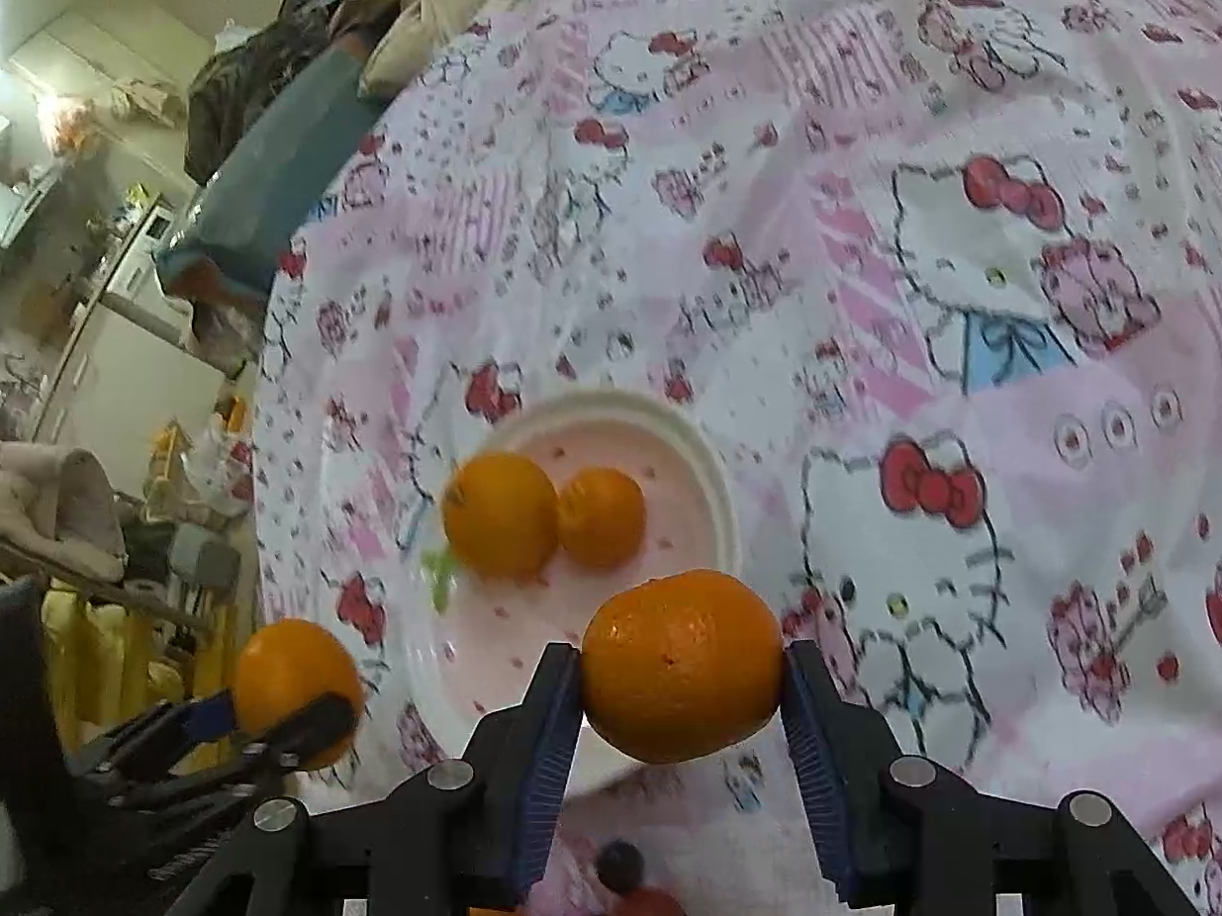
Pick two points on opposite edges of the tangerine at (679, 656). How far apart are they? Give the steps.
True span ≈ 3.6 cm
Opposite edges: (661, 579), (703, 756)
Span in pixels = √((703 − 661)² + (756 − 579)²) = 182 px
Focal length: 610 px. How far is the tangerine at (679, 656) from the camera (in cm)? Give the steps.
Distance = focal length × true span ÷ span in pixels = 610 × 3.6 ÷ 182 = 12.1 cm
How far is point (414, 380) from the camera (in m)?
0.398
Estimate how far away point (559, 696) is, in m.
0.101
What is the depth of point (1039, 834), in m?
0.065
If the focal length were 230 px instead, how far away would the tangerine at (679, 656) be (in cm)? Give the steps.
Distance = focal length × true span ÷ span in pixels = 230 × 3.6 ÷ 182 = 4.5 cm
